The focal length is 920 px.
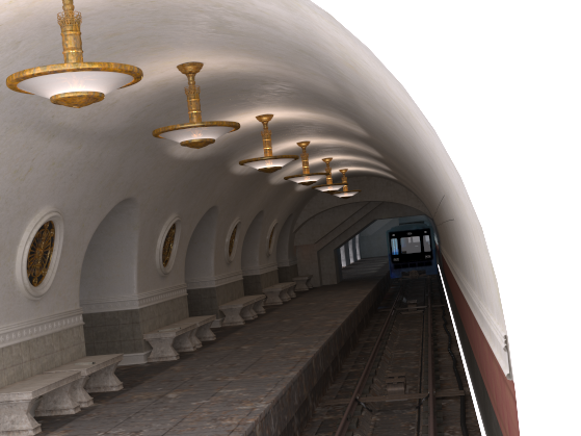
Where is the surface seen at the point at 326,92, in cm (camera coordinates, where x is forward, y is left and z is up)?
(1124, -44, 153)

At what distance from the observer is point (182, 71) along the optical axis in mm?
10470

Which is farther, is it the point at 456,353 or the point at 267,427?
the point at 456,353

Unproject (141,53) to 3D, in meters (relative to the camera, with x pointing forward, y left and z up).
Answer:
(9.59, 1.55, 1.71)

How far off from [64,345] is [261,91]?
14.8 feet

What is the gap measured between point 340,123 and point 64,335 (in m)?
5.72

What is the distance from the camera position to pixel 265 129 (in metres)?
15.3

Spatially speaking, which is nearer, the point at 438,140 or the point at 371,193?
the point at 438,140

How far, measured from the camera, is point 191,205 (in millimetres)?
18781

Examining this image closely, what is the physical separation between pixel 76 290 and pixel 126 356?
316cm

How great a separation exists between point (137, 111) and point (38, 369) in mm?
3611

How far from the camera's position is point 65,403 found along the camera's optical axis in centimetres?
1161

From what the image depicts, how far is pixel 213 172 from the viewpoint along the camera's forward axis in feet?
60.7

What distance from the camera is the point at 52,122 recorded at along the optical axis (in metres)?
10.3

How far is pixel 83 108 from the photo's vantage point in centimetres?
1062

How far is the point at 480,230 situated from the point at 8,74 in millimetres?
5019

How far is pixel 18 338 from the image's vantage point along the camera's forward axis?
37.7 feet

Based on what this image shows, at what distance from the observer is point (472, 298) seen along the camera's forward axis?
911 centimetres

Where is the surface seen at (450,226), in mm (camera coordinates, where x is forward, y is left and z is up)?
(12502, -2162, -114)

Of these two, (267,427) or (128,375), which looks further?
(128,375)

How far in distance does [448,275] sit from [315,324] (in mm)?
4925

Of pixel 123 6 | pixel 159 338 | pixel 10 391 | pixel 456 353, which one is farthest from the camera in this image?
pixel 456 353

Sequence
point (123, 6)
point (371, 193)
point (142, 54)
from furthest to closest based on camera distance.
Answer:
1. point (371, 193)
2. point (142, 54)
3. point (123, 6)
